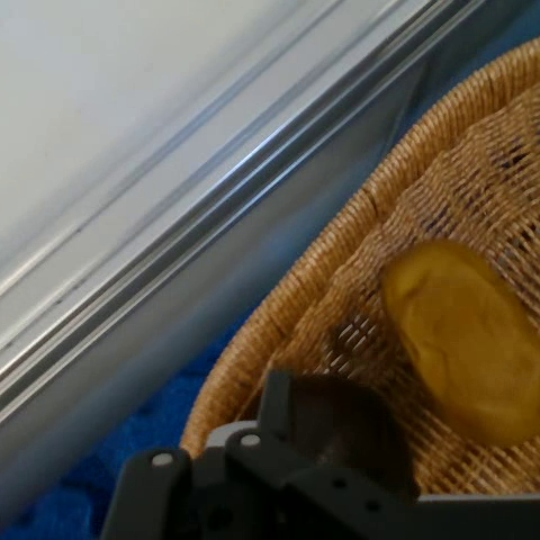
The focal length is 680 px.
- width of the potato in scene: 2.0 in.
- the potato max extent: 3.6 in.
- depth of the dark fruit: 10.3 in.
